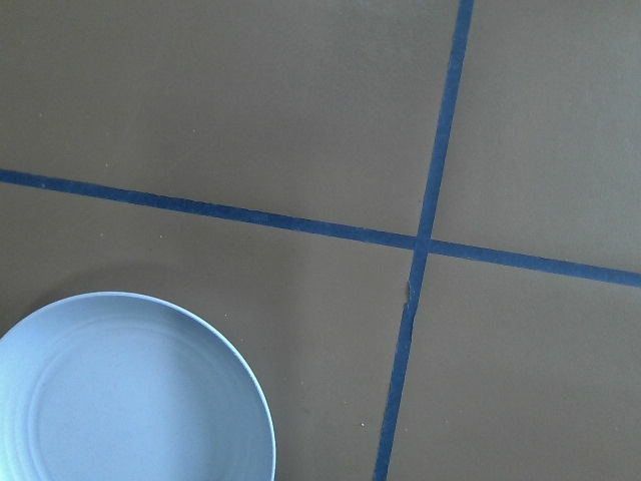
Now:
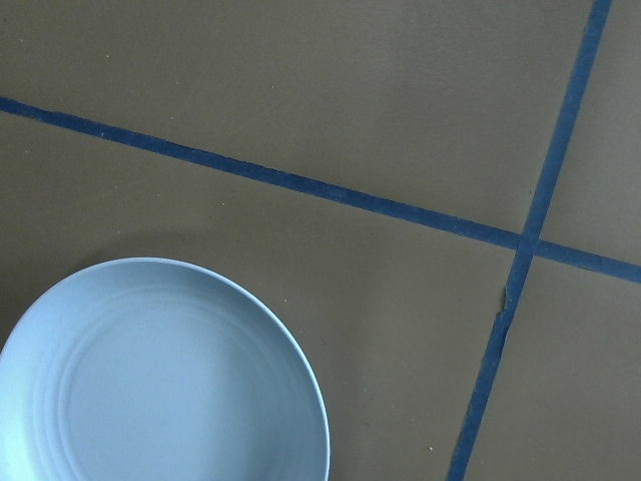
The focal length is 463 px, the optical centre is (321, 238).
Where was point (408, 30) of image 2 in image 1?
[304, 74]
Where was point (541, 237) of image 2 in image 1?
[432, 237]
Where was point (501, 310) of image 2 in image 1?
[407, 301]
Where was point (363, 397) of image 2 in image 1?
[301, 389]
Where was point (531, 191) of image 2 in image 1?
[420, 201]
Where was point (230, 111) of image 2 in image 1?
[159, 155]
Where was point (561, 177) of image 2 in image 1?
[442, 187]
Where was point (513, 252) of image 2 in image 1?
[411, 251]
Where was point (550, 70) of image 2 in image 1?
[424, 99]
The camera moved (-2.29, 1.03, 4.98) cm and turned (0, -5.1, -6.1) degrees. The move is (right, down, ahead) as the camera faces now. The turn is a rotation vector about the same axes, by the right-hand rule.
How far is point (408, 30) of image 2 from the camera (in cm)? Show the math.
In image 1: (304, 74)
Lens distortion: small
Corrected for the turn = (304, 74) rotated by (0, 5.1, 6.1) degrees = (363, 75)
Disparity in x = 363 - 408 = -45 px
Pixels from centre = 363 - 321 = 42 px
Depth = (focal length * move right - pixels from centre * move ahead) / disparity = (463 * (-2.29) - 42 * 4.98) / (-45) = (-1060.27 - 209.16) / (-45) = -1269.43 / (-45) = 28.2 cm
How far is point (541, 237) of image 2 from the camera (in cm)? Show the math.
In image 1: (432, 237)
Lens distortion: small
Corrected for the turn = (432, 237) rotated by (0, 5.1, 6.1) degrees = (476, 251)
Disparity in x = 476 - 541 = -65 px
Pixels from centre = 476 - 321 = 155 px
Depth = (focal length * move right - pixels from centre * move ahead) / disparity = (463 * (-2.29) - 155 * 4.98) / (-65) = (-1060.27 - 771.9) / (-65) = -1832.17 / (-65) = 28.2 cm
